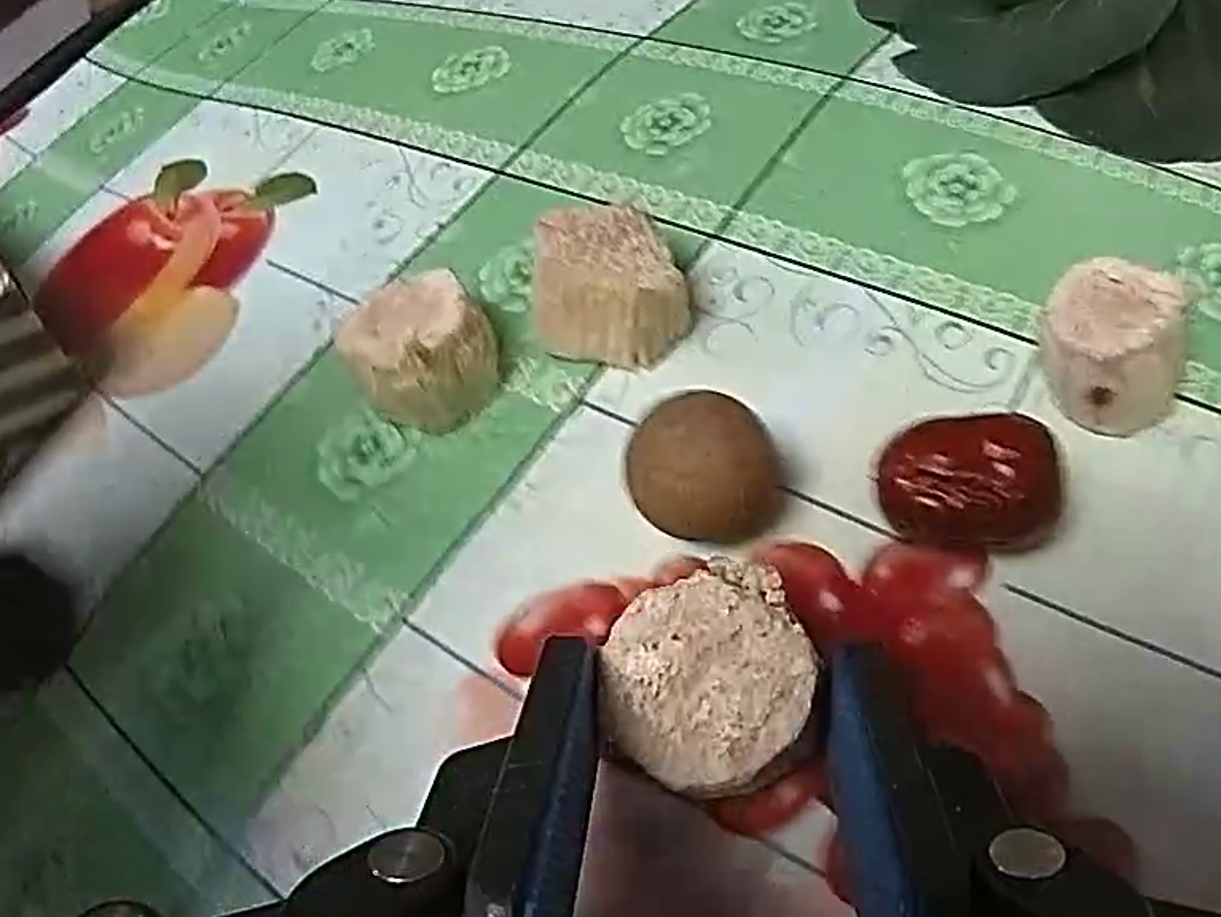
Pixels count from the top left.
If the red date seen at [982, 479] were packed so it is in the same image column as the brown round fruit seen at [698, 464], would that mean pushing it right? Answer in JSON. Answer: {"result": "no"}
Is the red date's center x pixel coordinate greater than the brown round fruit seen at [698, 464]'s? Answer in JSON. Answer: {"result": "yes"}
